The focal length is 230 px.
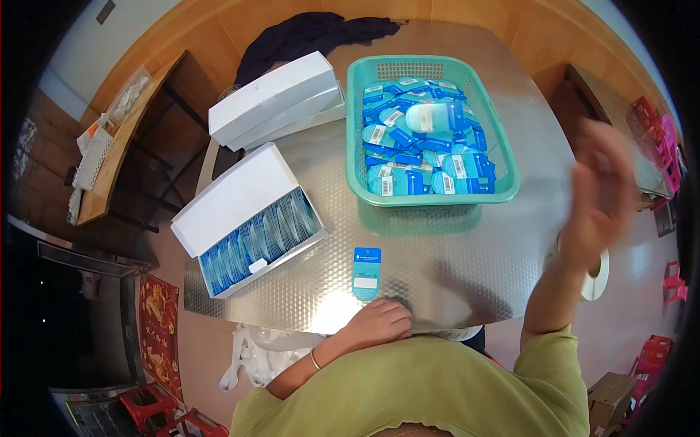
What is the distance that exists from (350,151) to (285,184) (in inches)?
5.31

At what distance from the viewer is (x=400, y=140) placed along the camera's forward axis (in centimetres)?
37.0

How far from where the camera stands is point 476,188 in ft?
1.144

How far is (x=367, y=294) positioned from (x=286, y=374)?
20.3cm

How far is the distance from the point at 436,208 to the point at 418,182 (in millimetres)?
274

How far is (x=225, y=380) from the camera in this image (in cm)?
83.0

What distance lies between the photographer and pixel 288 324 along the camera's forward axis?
104.74 inches

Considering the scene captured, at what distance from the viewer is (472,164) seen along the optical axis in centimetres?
35.3

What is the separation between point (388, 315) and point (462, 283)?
320 millimetres

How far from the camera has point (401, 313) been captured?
32.5 cm

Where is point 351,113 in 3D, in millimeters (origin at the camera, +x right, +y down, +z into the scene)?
(1, -210, 375)

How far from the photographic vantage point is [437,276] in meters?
0.545

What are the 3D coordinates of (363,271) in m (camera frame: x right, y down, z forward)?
(0.022, 0.079, 0.397)

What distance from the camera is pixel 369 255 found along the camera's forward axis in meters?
0.403

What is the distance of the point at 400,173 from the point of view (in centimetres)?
38.2

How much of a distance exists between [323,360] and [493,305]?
0.471m

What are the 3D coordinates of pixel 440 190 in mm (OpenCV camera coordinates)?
(148, -61, 349)
